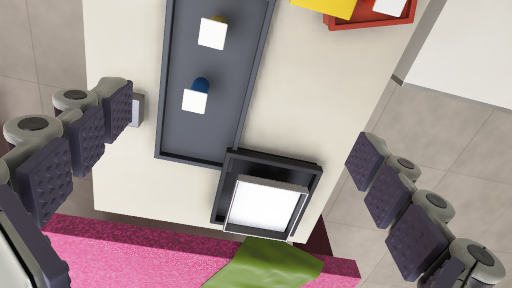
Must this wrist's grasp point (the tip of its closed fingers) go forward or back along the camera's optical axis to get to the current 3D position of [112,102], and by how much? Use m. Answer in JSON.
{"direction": "back", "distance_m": 0.032}

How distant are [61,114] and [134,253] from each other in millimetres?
722

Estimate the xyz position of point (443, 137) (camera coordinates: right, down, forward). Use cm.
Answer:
(91.4, -3.2, 139.6)

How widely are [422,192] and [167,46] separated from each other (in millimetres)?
414

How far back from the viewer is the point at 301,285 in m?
0.792

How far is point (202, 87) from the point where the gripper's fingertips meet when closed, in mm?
313

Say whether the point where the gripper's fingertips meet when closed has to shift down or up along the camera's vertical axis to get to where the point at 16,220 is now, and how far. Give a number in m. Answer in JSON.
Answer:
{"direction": "down", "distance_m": 0.026}

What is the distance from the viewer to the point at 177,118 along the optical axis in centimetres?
51.4

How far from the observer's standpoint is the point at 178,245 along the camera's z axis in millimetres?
733

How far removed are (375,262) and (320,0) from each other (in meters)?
1.950

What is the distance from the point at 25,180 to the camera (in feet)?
0.247

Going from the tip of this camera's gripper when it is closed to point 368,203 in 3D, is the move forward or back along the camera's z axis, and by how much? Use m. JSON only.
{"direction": "back", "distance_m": 0.018}

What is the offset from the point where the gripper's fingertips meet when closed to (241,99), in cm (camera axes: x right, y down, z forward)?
(-2.1, -6.8, 34.7)

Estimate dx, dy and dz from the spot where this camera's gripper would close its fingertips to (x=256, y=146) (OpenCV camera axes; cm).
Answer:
(0.5, 1.4, 40.8)

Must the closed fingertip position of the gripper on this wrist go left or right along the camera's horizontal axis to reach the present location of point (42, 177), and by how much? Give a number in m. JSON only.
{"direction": "left", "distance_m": 0.056}

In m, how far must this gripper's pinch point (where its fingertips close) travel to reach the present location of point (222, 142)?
0.397

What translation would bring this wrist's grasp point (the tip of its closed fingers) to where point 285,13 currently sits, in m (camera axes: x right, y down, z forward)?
(0.049, -0.188, 0.284)

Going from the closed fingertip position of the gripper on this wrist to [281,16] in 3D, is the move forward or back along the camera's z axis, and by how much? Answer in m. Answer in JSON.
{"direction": "forward", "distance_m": 0.286}

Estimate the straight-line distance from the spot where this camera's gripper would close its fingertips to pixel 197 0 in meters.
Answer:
0.341

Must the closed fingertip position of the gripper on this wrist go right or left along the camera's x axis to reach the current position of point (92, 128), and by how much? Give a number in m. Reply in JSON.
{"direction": "left", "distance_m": 0.055}
